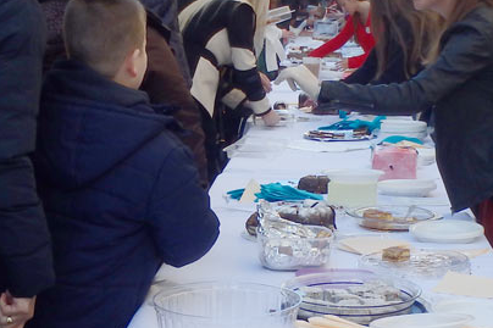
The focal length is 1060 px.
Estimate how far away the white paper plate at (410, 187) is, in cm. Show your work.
Endpoints: (378, 187), (436, 187)
Physical size ≈ 19.2 cm
Apparent size = 436 - 378 = 58 px
Depth = focal length · physical size / apparent size = 1060 · 19.2 / 58 = 350.9 cm
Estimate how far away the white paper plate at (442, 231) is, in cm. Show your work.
Endpoints: (410, 231), (482, 231)
Physical size ≈ 19.6 cm
Apparent size = 482 - 410 = 72 px
Depth = focal length · physical size / apparent size = 1060 · 19.6 / 72 = 288.6 cm
